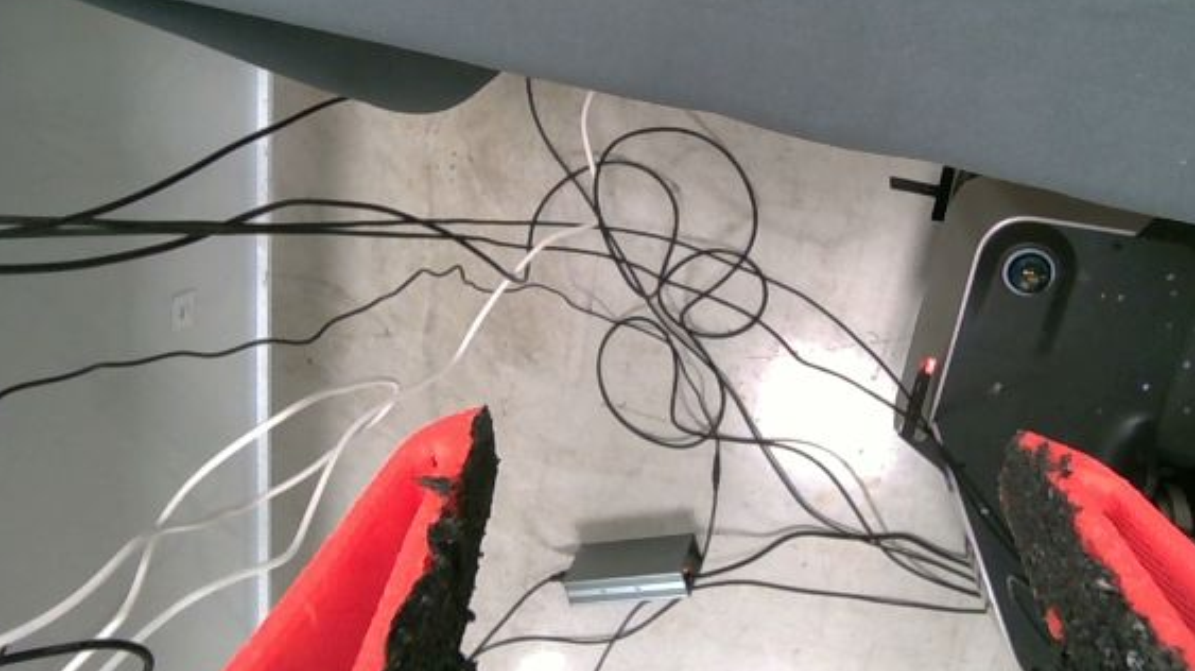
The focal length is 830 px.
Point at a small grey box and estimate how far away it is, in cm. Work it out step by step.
Pixel: (652, 565)
Endpoints: (566, 576), (699, 564)
Size in the image = sqrt((699 - 566)^2 + (576 - 564)^2) = 134 px
Physical size ≈ 22.9 cm
Depth = focal length * physical size / size in the image = 830 * 22.9 / 134 = 141.8 cm
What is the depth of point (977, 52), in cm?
22.9
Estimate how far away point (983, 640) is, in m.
1.38
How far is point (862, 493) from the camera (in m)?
1.32
